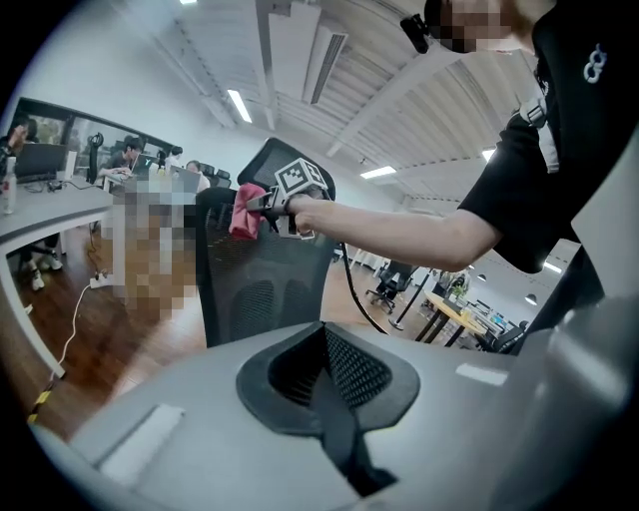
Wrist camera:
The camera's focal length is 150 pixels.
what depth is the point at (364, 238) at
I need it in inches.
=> 9.9 inches.
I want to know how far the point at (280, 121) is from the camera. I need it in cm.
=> 311.4 centimetres.
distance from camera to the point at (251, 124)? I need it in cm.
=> 305.6 centimetres.
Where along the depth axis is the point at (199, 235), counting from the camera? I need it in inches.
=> 10.6 inches.
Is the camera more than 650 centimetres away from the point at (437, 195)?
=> No.
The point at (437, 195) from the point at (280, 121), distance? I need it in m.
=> 4.576 metres.
